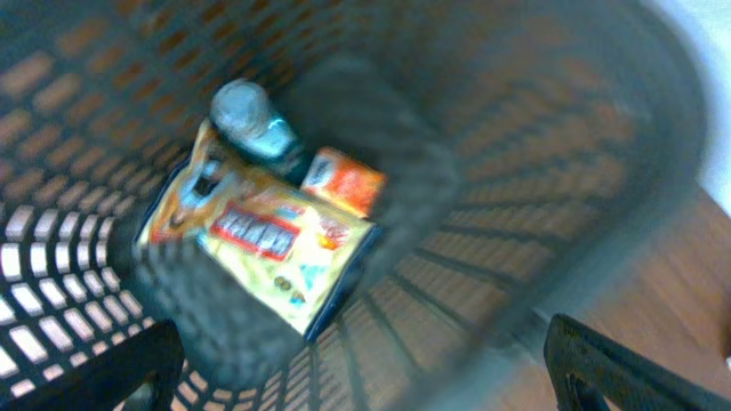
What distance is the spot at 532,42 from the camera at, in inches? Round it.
Approx. 9 in.
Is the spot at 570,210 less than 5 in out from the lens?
Nope.
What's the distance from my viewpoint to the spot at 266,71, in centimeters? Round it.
Approx. 35 cm.
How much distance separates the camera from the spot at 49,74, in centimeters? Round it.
Approx. 20 cm.
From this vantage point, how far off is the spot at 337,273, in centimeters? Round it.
Approx. 39 cm.
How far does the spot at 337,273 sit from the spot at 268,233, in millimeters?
Approx. 83 mm.
